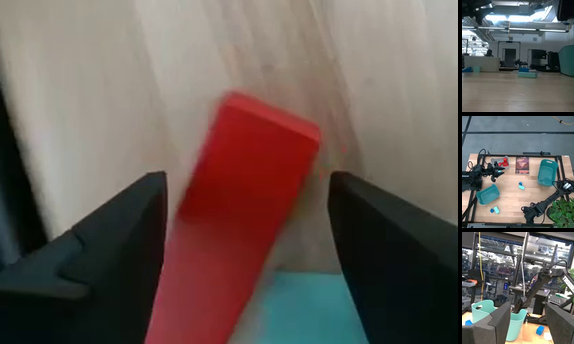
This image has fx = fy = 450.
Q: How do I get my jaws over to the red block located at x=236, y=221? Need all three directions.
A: Left: 3 mm, down: 5 mm, back: 7 mm.
